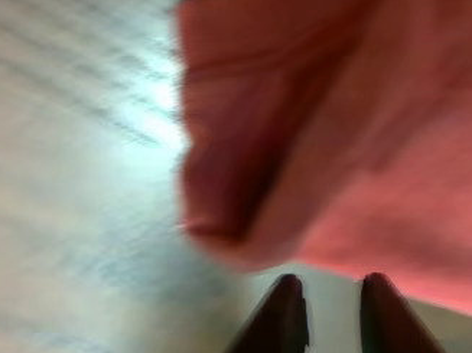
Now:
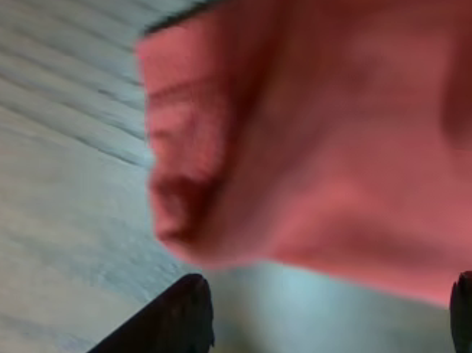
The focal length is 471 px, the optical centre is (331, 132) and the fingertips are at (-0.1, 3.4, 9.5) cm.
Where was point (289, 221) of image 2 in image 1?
[327, 218]
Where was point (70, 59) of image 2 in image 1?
[93, 15]
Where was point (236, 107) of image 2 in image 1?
[288, 89]
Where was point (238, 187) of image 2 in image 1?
[288, 182]
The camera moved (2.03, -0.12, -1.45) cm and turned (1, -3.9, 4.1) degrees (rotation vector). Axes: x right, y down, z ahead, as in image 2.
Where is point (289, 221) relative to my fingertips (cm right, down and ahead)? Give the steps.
Match in image 1: (327, 218)
Lens distortion: small
Corrected for the turn = (327, 218) rotated by (-1, 3.9, -4.1) degrees = (366, 226)
Parallax in x = 366 - 289 = 77 px
Pixels from centre = 366 - 331 = 35 px
Depth = (focal length · move right - pixels from centre · move ahead) / parallax = (471 · 2.03 - 35 · (-1.45)) / 77 = (956.13 - (-50.75)) / 77 = 1006.88 / 77 = 13.1 cm
Right of the camera = (x - centre x) · depth / focal length = (289 - 331) · 13.1 / 471 = -1.2 cm
Down from the camera = (y - centre y) · depth / focal length = (221 - 132) · 13.1 / 471 = 2.5 cm
From the fingertips = (right, down, depth) - fingertips = (-1.2, 2.5, 13.1) - (-0.1, 3.4, 9.5) = (-1.1, -0.9, 3.6) cm
If I closed now, would that point be between the fingertips? no
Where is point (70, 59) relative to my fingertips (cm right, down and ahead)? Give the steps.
Match in image 1: (93, 15)
Lens distortion: small
Corrected for the turn = (93, 15) rotated by (-1, 3.9, -4.1) degrees = (126, 43)
Parallax in x = 126 - 70 = 56 px
Pixels from centre = 126 - 331 = -205 px
Depth = (focal length · move right - pixels from centre · move ahead) / parallax = (471 · 2.03 - (-205) · (-1.45)) / 56 = (956.13 - 297.25) / 56 = 658.88 / 56 = 11.8 cm
Right of the camera = (x - centre x) · depth / focal length = (70 - 331) · 11.8 / 471 = -6.5 cm
Down from the camera = (y - centre y) · depth / focal length = (59 - 132) · 11.8 / 471 = -1.8 cm
From the fingertips = (right, down, depth) - fingertips = (-6.5, -1.8, 11.8) - (-0.1, 3.4, 9.5) = (-6.4, -5.2, 2.3) cm
If I closed now, would that point be between the fingertips? no
